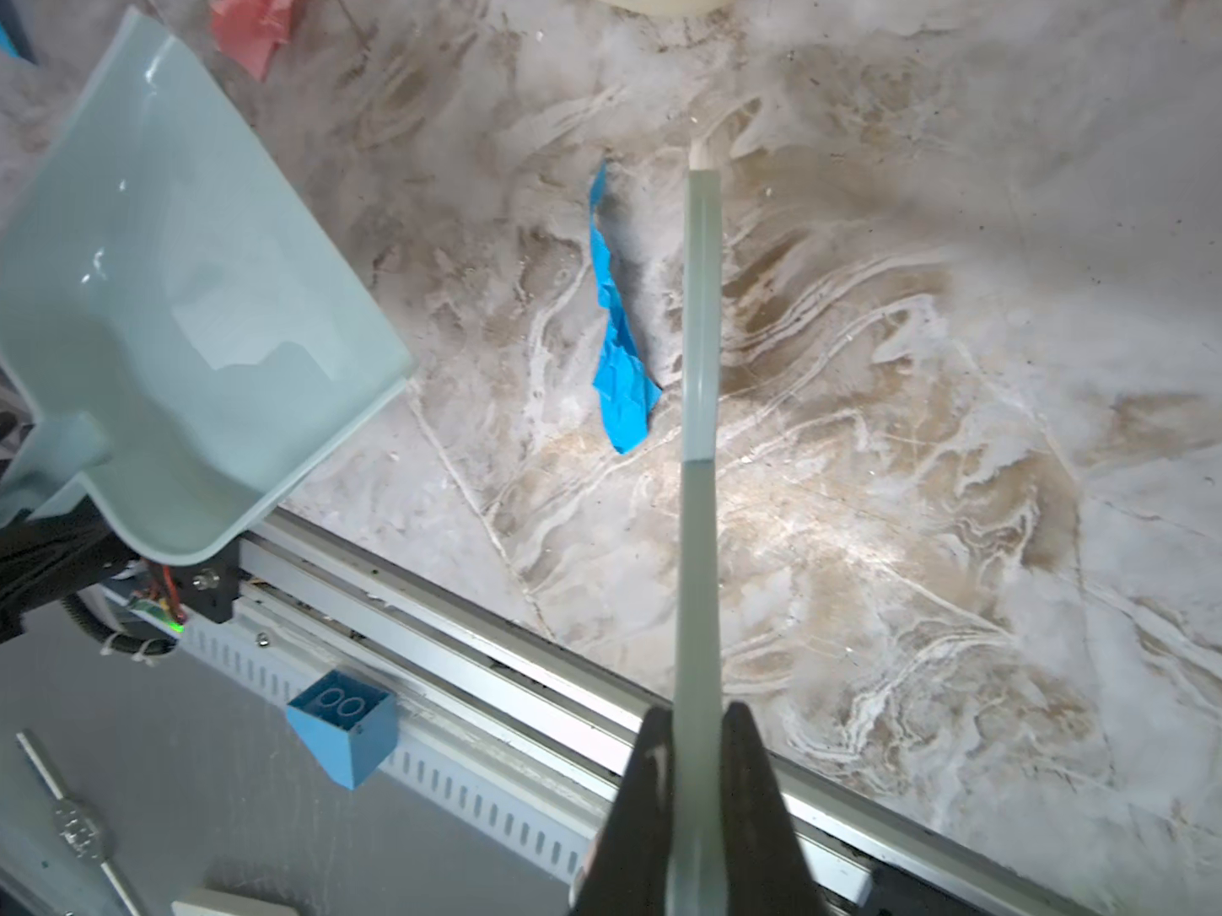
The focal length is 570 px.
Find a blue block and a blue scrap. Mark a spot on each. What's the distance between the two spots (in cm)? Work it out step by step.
Blue block: at (341, 715), depth ≈ 32.7 cm
Blue scrap: at (627, 391), depth ≈ 25.4 cm
Gap in the image plane ≈ 24.5 cm
Depth gap = 32.7 − 25.4 = 7.3 cm
Distance = √(gap in the image plane² + depth gap²) = √(24.5² + 7.3²) = 25.6 cm
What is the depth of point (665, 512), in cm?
26.7
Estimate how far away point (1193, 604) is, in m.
0.207
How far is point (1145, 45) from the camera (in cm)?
17.9
